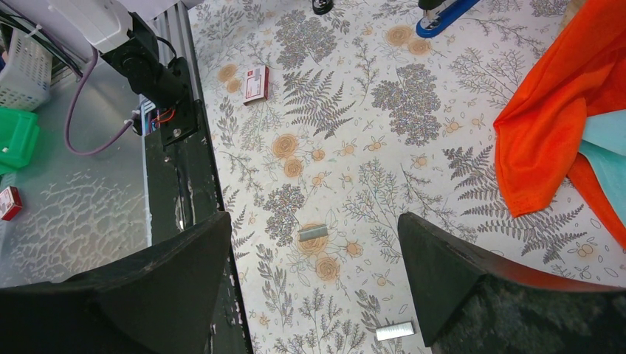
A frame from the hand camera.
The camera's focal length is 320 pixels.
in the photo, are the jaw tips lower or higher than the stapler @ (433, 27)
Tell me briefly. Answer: The jaw tips are lower in the photo.
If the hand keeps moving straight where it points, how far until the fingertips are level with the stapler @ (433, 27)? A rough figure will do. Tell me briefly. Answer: The stapler @ (433, 27) lies ahead of the gripper tips, along the gripper axis, by 373 mm.
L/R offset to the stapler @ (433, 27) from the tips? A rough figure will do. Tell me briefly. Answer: Measured left/right from the fingertips, the stapler @ (433, 27) sits 167 mm to the right.
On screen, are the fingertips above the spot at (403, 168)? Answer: No.
